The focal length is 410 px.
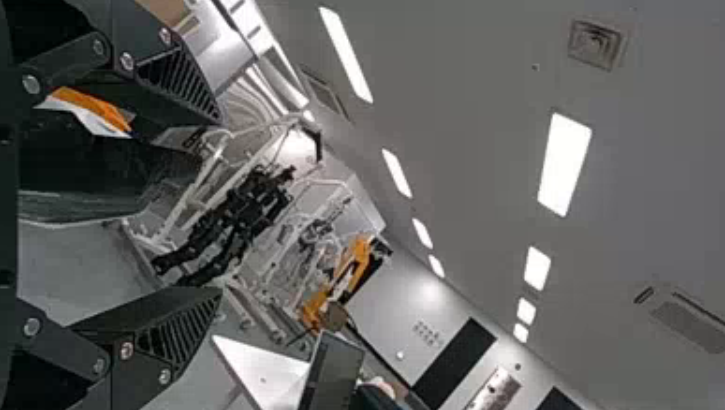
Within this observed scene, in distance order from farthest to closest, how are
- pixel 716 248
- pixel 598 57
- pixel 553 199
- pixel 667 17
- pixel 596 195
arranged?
pixel 553 199
pixel 596 195
pixel 716 248
pixel 598 57
pixel 667 17

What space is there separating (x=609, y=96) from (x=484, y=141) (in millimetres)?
1406

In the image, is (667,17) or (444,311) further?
(444,311)

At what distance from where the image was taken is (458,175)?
457.4 cm

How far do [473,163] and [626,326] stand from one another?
2.418 metres

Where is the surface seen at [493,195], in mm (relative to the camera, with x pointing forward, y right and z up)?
(4319, 1386, 99)

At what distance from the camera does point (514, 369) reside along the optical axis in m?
7.918

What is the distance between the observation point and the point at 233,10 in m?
4.732

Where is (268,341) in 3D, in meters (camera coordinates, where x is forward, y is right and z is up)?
(4.053, -0.937, -1.369)

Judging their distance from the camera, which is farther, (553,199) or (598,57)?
(553,199)

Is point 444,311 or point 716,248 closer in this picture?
point 716,248

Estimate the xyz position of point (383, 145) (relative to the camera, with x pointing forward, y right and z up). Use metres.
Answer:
(5.673, 0.285, 0.835)

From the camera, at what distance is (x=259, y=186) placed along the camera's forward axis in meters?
3.208

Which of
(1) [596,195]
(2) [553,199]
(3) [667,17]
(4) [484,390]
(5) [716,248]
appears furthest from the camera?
(4) [484,390]

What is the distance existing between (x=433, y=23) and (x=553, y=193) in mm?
1657

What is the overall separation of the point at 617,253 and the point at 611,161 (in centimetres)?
114.6

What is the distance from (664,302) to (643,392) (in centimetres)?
292.8

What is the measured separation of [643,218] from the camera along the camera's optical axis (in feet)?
9.336

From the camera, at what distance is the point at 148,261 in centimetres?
313.3

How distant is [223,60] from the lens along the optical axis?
16.678 ft

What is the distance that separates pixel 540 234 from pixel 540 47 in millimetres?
2338

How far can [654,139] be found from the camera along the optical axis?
7.466 ft

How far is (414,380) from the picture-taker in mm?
7943
